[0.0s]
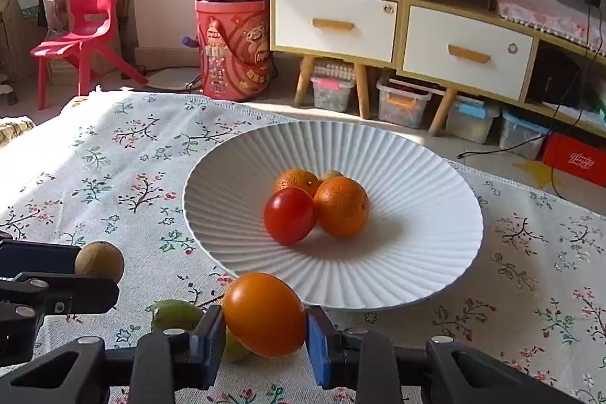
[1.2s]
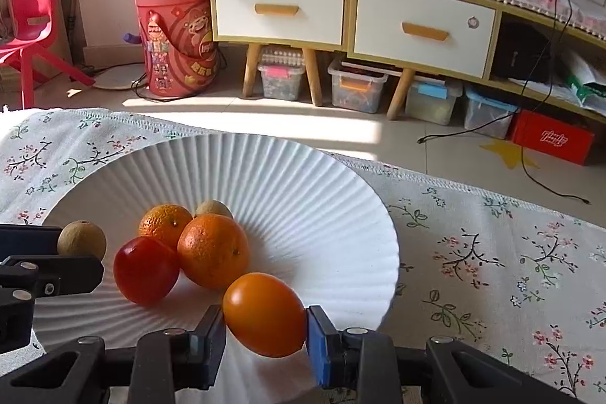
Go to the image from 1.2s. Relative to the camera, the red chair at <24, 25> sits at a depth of 1.145 m.
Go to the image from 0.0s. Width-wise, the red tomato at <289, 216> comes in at 0.036 m.
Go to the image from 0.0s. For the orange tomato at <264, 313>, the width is 0.034 m.
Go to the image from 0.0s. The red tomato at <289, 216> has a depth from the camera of 0.248 m.
